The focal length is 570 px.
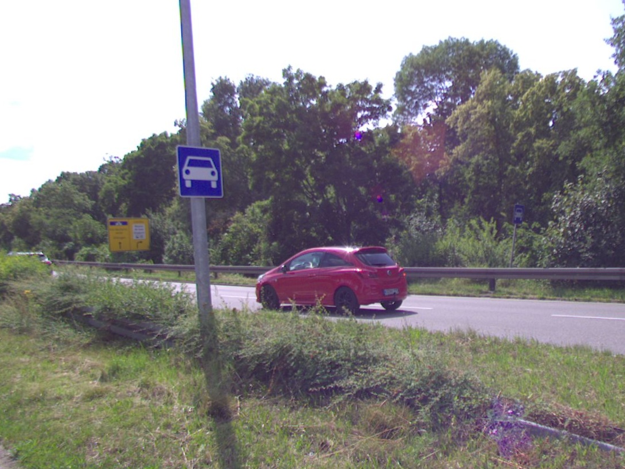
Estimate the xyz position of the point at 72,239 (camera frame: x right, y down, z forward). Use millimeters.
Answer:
(-26202, 605, 68269)

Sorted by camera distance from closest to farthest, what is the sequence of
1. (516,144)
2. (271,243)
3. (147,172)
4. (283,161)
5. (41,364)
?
1. (41,364)
2. (283,161)
3. (271,243)
4. (516,144)
5. (147,172)

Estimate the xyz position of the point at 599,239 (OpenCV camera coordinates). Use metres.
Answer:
(8.02, 0.12, 15.14)

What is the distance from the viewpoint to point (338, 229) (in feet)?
85.3

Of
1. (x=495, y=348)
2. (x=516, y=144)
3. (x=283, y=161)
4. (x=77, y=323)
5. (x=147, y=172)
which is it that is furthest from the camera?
(x=147, y=172)

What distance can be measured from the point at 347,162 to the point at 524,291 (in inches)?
395

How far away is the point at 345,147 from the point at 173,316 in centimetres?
1966

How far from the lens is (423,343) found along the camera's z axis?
720cm

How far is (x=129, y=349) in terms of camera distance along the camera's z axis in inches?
297

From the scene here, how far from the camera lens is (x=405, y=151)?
89.2ft

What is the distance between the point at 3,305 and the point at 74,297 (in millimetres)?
3740

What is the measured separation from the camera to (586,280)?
14521 millimetres

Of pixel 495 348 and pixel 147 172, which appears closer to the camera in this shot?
pixel 495 348

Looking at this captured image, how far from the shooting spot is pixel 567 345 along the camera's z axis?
6.56 meters

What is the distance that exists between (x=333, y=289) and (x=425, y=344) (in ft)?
17.1

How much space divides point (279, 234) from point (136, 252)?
16978 millimetres

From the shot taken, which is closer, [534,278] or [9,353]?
[9,353]

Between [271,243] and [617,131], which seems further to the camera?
[271,243]

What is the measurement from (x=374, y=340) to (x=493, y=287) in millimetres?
10087

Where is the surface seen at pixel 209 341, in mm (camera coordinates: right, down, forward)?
(-1138, 1175, 6677)

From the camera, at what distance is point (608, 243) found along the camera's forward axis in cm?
1481

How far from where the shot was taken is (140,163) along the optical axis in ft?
272

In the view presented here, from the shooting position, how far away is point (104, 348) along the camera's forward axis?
27.7 feet
